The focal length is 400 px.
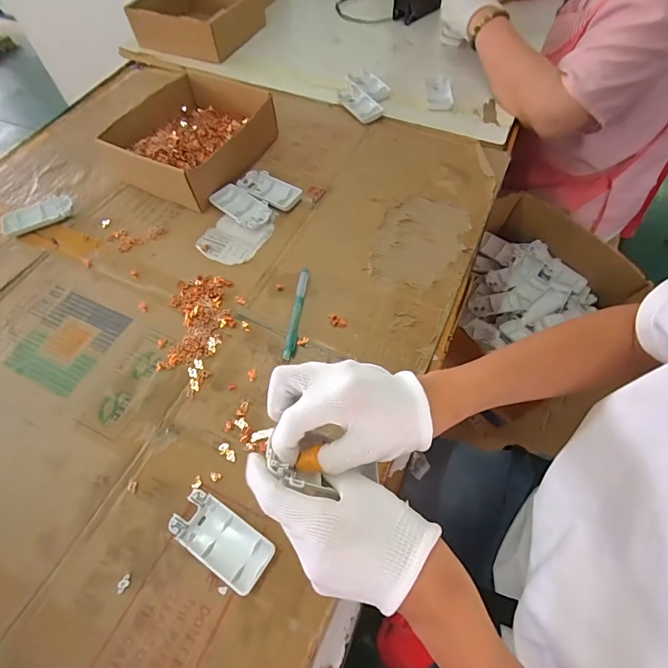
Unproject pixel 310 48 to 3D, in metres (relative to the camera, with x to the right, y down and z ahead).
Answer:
(-0.045, -0.551, 0.763)

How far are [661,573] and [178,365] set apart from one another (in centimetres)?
45.1

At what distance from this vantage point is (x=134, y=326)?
473 mm

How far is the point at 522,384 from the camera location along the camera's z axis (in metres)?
0.329

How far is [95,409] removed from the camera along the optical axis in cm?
42.1

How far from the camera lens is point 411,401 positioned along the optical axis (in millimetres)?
292

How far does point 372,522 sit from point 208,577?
0.186m

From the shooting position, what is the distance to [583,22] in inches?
25.18

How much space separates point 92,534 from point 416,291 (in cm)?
42.6

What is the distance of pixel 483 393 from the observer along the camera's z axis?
325 millimetres

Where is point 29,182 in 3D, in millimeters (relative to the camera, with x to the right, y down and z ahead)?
(-475, -236, 616)

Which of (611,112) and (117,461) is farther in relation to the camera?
(611,112)

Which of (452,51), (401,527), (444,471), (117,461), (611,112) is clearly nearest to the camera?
(401,527)

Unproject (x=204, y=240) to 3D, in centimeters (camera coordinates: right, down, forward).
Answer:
(-17.8, -12.8, 54.1)

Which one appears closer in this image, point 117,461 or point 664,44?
point 117,461

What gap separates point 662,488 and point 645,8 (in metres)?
0.626

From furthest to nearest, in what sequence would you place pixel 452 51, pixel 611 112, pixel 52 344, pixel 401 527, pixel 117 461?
pixel 452 51, pixel 611 112, pixel 52 344, pixel 117 461, pixel 401 527

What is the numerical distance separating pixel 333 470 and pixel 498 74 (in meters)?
0.682

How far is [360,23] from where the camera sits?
0.808 meters

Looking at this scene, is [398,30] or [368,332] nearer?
[368,332]

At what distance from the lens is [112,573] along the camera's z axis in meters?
0.347

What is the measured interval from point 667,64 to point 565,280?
0.354 m

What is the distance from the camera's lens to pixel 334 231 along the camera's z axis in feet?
1.795
